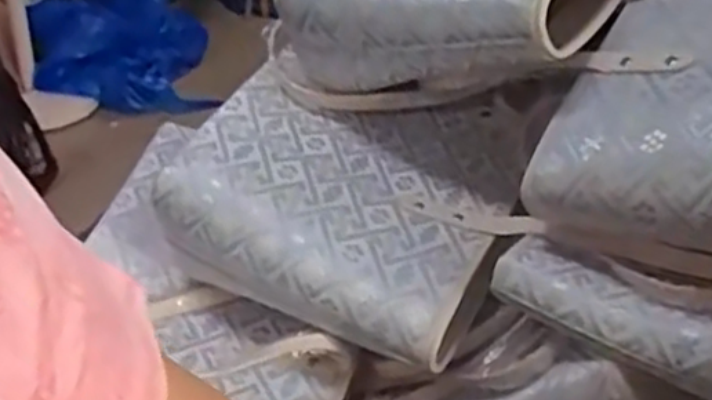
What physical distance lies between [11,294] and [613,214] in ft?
1.347

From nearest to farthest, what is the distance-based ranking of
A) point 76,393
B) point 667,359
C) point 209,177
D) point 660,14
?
1. point 76,393
2. point 667,359
3. point 660,14
4. point 209,177

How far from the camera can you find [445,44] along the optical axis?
2.083 feet

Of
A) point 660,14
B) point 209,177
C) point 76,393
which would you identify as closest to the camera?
point 76,393

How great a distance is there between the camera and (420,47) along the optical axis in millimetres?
657

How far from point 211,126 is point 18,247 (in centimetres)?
51.6

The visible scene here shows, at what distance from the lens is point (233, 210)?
70.5 cm

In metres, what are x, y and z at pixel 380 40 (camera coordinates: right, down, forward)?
(0.018, -0.119, 0.682)

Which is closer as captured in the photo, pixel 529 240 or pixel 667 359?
pixel 667 359

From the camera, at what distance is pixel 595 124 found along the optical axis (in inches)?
23.21

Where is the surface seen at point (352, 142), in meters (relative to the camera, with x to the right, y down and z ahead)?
(-0.003, -0.048, 0.760)

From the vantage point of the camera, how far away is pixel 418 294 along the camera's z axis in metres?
0.638

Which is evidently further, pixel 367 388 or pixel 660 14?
pixel 367 388

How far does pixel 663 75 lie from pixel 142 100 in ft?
6.789

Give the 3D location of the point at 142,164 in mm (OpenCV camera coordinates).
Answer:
(-202, -33, 863)

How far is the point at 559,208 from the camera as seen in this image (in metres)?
0.584

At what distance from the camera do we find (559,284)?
59.3 centimetres

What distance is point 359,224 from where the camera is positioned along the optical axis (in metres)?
0.690

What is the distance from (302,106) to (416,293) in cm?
22.7

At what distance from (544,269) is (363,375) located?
19.7 centimetres

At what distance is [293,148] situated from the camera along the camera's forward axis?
74.9cm

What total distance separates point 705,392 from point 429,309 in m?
0.185
